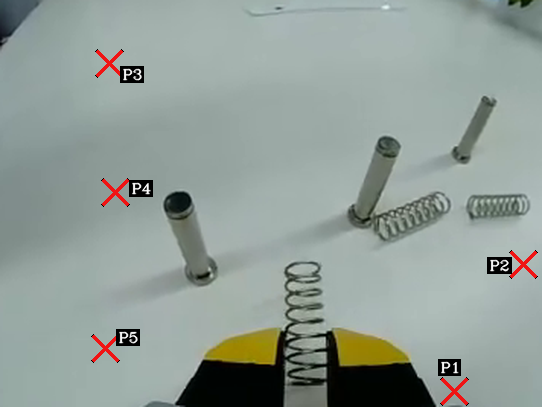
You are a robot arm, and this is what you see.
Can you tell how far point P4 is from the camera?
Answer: Somewhere near 200 mm.
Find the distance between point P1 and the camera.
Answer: Estimated at 122 mm.
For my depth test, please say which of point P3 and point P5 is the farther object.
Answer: Point P3 sits farther back.
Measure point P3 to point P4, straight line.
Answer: ~210 mm
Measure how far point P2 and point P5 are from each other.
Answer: Estimated: 254 mm.
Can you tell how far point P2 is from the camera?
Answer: Roughly 163 mm.
